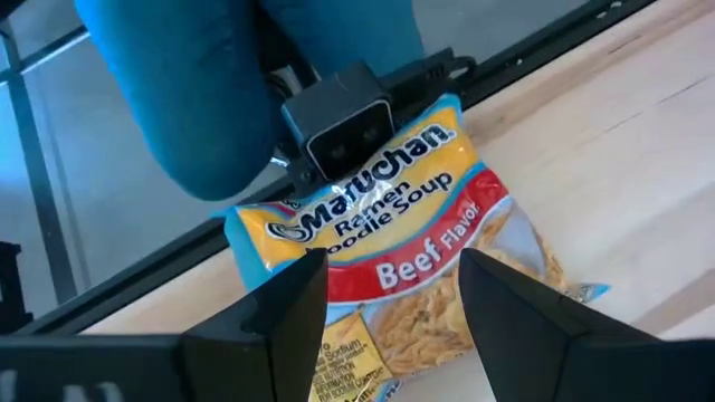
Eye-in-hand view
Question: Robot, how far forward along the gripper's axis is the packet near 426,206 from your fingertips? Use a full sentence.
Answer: Along where the gripper points, the separation between its tips and the packet near 426,206 is 4.0 cm.

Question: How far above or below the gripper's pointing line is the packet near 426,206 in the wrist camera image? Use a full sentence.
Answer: On the wrist cam picture, the packet near 426,206 is away from where the fingers aim, vertically, by 0.3 cm up.

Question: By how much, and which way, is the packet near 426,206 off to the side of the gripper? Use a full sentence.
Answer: The side offset from the fingertips to the packet near 426,206 works out to 1.5 cm to the right.

